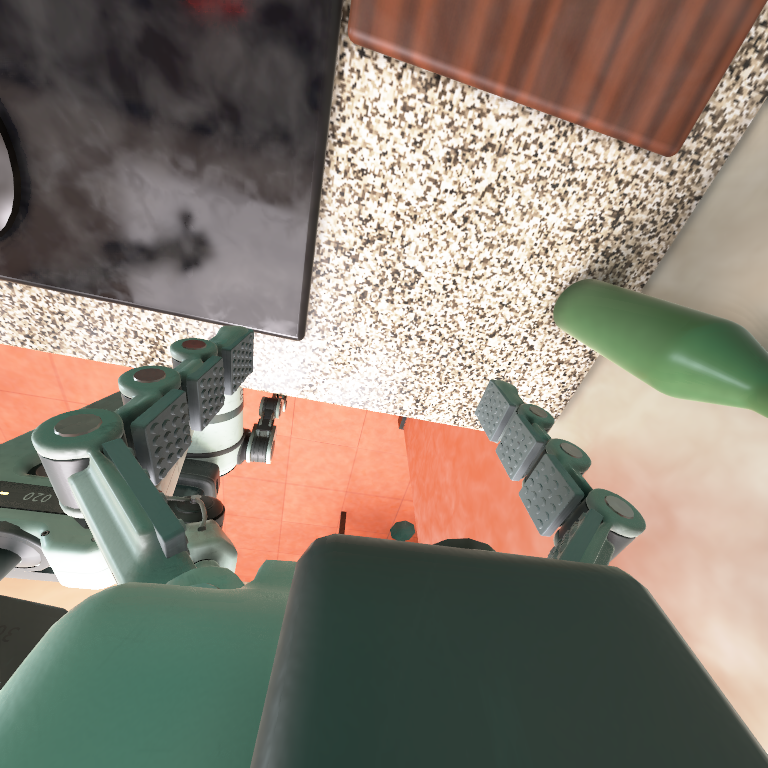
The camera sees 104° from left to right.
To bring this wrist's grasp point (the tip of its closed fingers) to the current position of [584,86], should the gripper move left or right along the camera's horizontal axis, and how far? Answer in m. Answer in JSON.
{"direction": "right", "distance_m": 0.193}

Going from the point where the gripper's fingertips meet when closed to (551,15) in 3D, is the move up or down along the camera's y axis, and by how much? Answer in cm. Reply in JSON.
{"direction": "up", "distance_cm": 31.2}

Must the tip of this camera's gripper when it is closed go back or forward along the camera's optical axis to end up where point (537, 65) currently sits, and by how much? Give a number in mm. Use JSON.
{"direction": "forward", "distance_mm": 122}

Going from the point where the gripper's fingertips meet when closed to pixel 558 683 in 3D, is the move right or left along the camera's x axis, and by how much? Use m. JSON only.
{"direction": "right", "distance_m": 0.016}

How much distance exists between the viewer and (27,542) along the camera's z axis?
0.408m

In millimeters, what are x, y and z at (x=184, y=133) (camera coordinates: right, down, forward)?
(-192, -241, 286)

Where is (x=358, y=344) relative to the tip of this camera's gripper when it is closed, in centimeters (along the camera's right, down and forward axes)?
(-3.1, -5.1, 27.0)

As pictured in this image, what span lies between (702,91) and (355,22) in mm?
330

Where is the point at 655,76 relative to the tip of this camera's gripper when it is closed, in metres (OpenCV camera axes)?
(0.258, -0.282, 0.128)

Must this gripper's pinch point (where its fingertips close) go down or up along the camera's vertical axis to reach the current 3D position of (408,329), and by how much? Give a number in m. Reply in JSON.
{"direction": "up", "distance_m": 0.070}

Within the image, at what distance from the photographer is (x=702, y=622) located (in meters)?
0.271

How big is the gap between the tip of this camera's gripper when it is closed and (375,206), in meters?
0.270

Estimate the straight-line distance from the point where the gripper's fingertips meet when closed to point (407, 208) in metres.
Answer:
0.273

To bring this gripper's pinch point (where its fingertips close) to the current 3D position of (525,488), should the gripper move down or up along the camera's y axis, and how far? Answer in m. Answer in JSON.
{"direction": "down", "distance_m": 0.044}

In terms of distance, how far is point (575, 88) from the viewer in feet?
0.918

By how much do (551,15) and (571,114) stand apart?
0.075m

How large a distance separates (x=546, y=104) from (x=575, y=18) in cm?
5.6

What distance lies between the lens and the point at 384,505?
6.564ft

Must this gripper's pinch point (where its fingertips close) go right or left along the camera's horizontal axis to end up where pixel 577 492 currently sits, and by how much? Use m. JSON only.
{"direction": "right", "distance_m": 0.064}

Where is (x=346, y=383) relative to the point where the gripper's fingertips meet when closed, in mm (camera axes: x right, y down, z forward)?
(-52, 4, 301)
